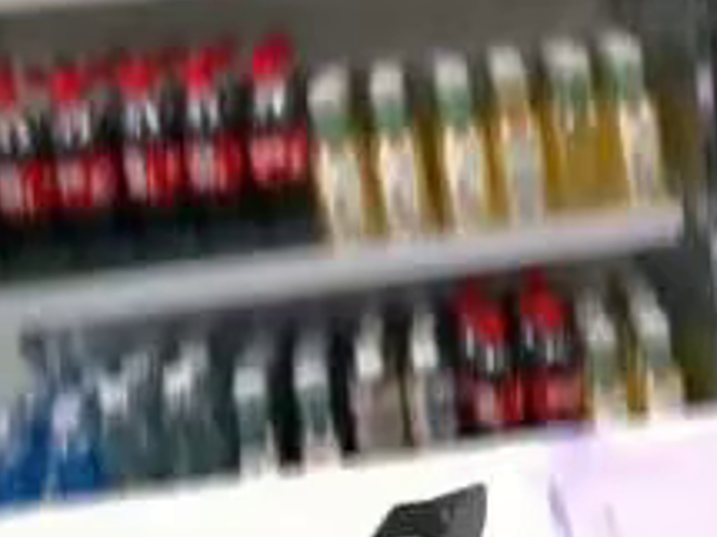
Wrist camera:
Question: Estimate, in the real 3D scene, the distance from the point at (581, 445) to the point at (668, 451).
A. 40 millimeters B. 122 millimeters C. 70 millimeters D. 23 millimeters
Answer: A.

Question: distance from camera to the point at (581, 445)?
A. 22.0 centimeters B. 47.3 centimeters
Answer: B.

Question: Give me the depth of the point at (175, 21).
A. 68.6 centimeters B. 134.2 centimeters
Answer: B.

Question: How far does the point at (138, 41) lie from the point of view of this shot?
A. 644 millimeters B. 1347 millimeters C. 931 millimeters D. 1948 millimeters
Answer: B.

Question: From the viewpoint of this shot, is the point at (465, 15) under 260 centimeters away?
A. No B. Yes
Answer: B.

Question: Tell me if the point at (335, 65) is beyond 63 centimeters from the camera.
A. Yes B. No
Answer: A.

